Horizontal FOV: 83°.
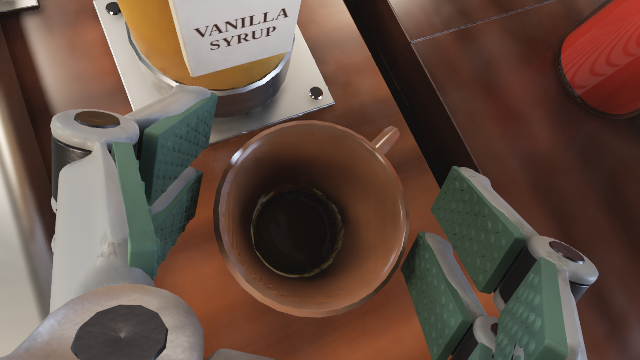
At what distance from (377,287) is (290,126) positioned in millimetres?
67

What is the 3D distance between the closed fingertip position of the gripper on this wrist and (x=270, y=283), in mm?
36

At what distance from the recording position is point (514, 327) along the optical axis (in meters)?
0.07

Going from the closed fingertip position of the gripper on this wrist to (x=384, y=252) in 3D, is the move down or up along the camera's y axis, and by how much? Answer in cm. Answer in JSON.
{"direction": "down", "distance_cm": 1.9}

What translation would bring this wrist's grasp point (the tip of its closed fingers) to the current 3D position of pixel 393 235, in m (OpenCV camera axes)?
(0.028, 0.013, 0.008)

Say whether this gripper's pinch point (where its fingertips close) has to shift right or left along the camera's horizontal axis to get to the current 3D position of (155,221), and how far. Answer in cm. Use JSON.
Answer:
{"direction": "left", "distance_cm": 4.6}

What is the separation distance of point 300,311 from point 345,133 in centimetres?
6.7

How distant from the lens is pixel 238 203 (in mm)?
142

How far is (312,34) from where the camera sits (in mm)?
222

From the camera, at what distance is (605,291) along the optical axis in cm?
21.5

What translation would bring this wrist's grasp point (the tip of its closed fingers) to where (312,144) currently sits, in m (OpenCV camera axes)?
(-0.003, -0.023, 0.019)

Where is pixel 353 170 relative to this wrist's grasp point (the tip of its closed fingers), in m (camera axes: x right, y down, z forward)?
(0.015, -0.013, 0.026)

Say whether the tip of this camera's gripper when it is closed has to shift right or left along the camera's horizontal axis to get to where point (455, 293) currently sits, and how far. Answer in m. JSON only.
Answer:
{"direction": "right", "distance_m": 0.043}

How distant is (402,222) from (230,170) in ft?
0.22

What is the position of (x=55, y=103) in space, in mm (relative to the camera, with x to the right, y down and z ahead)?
(-133, -38, 181)

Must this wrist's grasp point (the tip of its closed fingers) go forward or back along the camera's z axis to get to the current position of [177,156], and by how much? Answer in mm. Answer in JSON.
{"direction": "back", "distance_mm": 30}

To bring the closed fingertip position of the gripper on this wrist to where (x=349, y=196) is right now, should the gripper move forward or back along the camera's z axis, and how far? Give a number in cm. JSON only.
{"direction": "forward", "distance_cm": 3.9}

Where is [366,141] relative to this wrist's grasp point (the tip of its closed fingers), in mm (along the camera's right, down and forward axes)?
(19, -24, 12)

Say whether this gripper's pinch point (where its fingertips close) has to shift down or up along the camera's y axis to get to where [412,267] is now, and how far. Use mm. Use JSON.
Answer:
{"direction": "down", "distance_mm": 26}

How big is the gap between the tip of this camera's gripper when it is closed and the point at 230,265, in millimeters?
37
